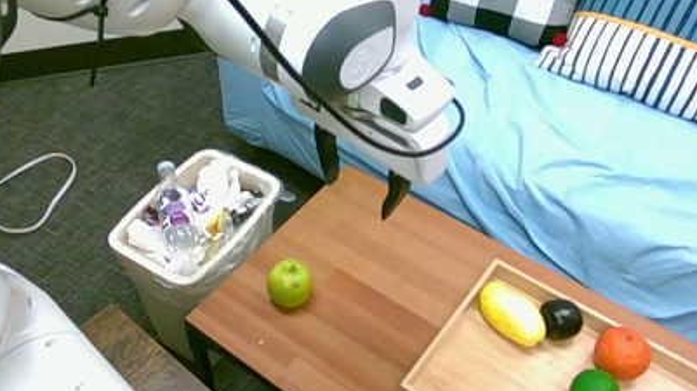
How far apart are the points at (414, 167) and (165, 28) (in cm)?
37.0
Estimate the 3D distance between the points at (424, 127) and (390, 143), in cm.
5.6
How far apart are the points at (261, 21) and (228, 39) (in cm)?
4.3
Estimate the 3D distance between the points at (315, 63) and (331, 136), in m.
0.25
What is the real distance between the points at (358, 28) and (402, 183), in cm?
25.3
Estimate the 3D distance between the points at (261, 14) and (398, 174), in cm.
25.8
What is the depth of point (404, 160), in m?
0.72
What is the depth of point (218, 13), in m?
0.60
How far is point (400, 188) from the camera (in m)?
0.78
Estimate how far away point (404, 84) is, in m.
0.67
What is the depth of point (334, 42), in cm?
55.2
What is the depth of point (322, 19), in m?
0.55
